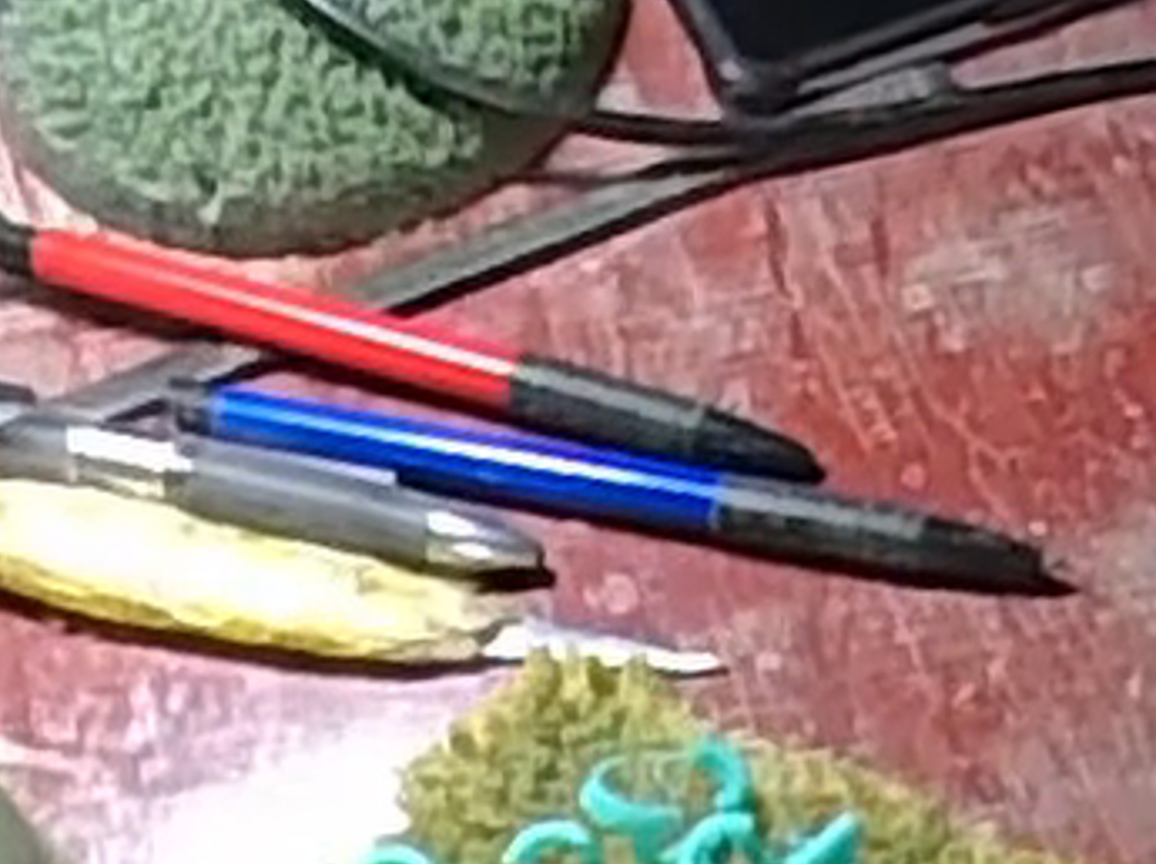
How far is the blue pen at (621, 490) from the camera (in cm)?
37.3
